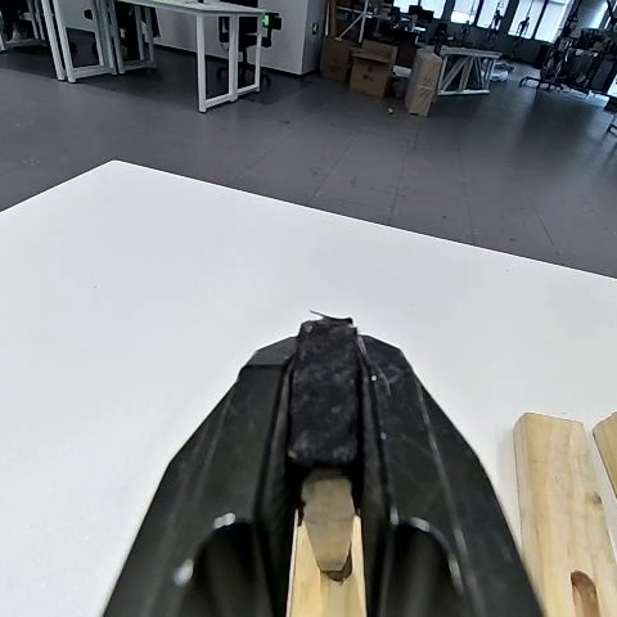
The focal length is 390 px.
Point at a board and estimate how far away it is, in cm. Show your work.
Pixel: (567, 552)
Opposite edges: (520, 527), (602, 508)
Size in the image = sqrt((602 - 520)**2 + (527 - 508)**2) = 84 px
Actual size ~ 4.1 cm
Depth = focal length * actual size / size in the image = 390 * 4.1 / 84 = 19.0 cm
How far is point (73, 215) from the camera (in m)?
0.369
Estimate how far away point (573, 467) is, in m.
0.209
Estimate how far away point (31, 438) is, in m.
0.203
